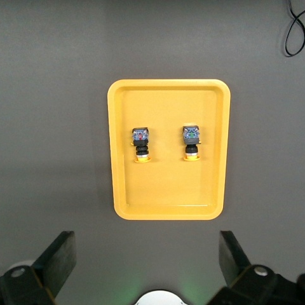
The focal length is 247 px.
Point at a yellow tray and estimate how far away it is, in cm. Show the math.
Pixel: (170, 94)
Edges: (169, 79), (169, 220)
Size in the image = 220 − 79 = 141 px
True size ≈ 33.2 cm
Distance = focal length × true size / size in the image = 247 × 33.2 / 141 = 58.2 cm
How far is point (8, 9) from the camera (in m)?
0.514
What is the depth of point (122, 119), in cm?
56.8
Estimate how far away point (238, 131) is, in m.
0.572
